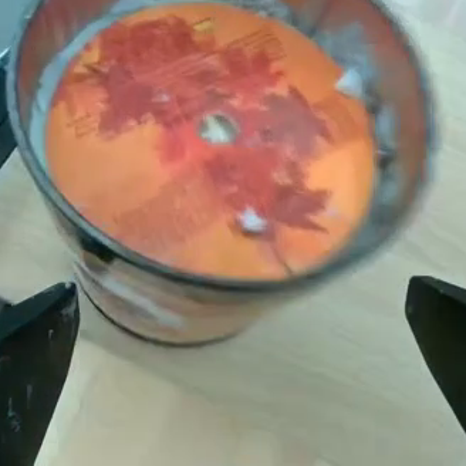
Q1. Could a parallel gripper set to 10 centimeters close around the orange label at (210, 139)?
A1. yes

